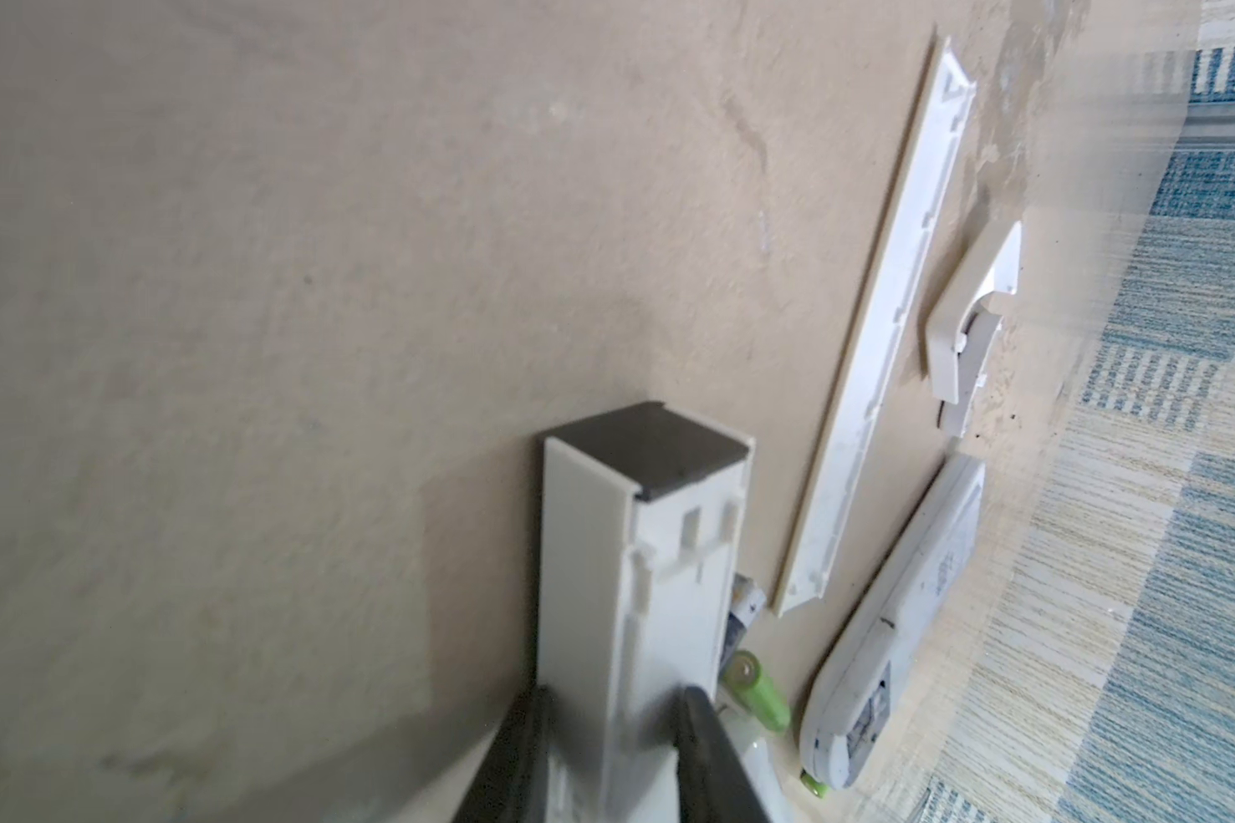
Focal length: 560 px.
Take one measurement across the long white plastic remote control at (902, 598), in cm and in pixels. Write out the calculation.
Actual span ≈ 14.6 cm
Endpoints: (813, 776), (974, 458)
Span in pixels = √((974 − 813)² + (776 − 458)²) = 356 px
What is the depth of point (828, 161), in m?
0.123
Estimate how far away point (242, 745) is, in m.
0.068
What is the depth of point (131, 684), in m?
0.058
